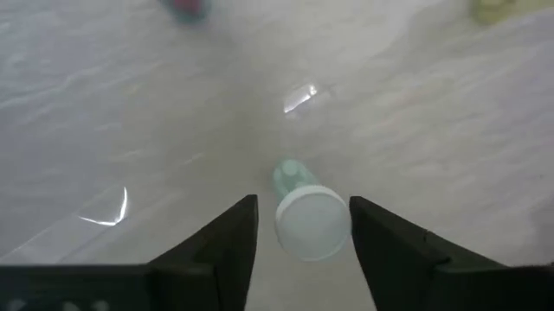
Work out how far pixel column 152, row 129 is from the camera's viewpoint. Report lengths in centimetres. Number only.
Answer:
14.0
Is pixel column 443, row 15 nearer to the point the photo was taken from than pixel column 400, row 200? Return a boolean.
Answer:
True
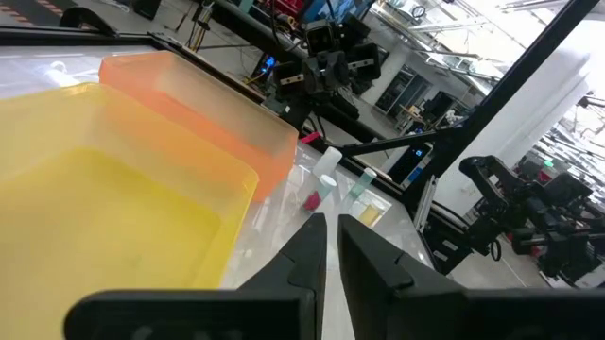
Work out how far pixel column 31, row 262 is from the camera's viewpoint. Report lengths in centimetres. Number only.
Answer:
18.8
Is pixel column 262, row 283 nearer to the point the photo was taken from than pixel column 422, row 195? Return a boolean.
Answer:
True
